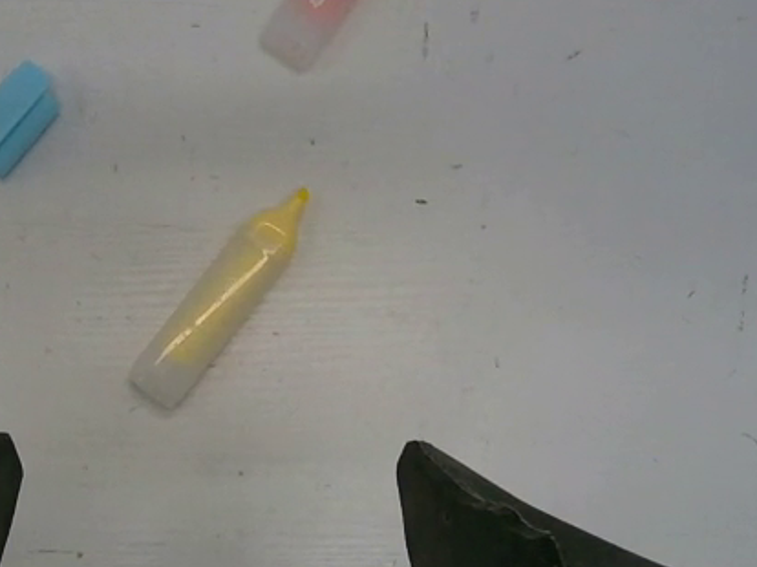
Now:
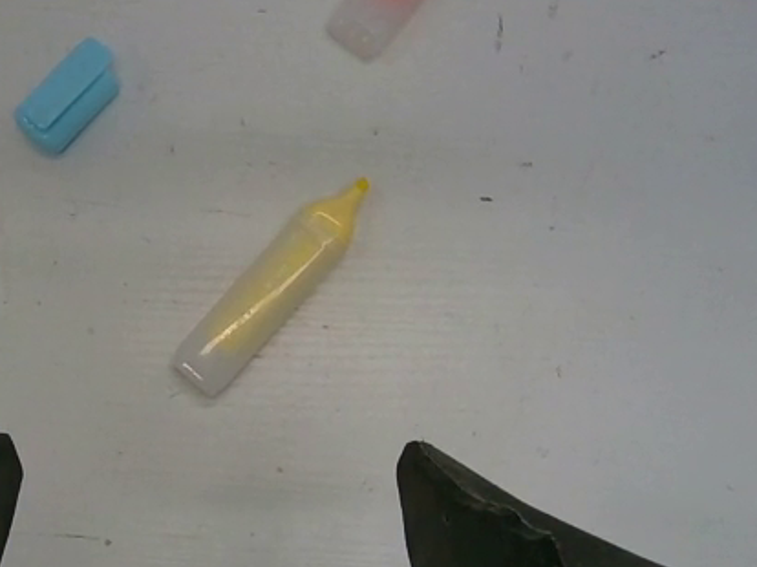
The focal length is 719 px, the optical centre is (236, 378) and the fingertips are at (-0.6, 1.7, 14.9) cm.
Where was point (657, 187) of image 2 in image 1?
[580, 182]
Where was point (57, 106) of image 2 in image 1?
out of view
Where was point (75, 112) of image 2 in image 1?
[18, 136]
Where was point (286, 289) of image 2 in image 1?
[235, 300]
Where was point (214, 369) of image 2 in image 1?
[171, 381]
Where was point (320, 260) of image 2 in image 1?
[267, 270]
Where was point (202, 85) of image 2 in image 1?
[140, 102]
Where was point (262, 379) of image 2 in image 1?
[218, 388]
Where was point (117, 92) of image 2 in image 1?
[57, 113]
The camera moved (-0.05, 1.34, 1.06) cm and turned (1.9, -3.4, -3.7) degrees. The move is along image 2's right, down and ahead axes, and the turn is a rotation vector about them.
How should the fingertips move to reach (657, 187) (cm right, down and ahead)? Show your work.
In image 1: (580, 182)
Lens distortion: small
With the camera's turn undone = (580, 182) rotated by (-1.9, 3.4, 3.7) degrees = (643, 226)
Shift in y = 226 - 187 = 39 px
Pixels from centre = 226 - 378 = -152 px
Depth = (focal length * move down - pixels from centre * move ahead) / shift = (719 * 1.34 - (-152) * 1.06) / 39 = (963.46 - (-161.12)) / 39 = 1124.58 / 39 = 28.8 cm
Right of the camera ~ 17.1 cm
Down from the camera ~ -7.7 cm
From the fingertips = (right, down, depth) - fingertips = (17.1, -7.7, 28.8) - (-0.6, 1.7, 14.9) = (17.7, -9.4, 13.9) cm
Between the fingers? no
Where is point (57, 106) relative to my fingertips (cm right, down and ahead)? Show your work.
In image 1: out of view, so can't triangulate
Depth ~ 27.5 cm
Right of the camera = (x - centre x) * depth / focal length = (57 - 236) * 27.5 / 719 = -6.8 cm
Down from the camera = (y - centre y) * depth / focal length = (106 - 378) * 27.5 / 719 = -10.4 cm
From the fingertips = (right, down, depth) - fingertips = (-6.8, -10.4, 27.5) - (-0.6, 1.7, 14.9) = (-6.2, -12.1, 12.6) cm
Between the fingers? no
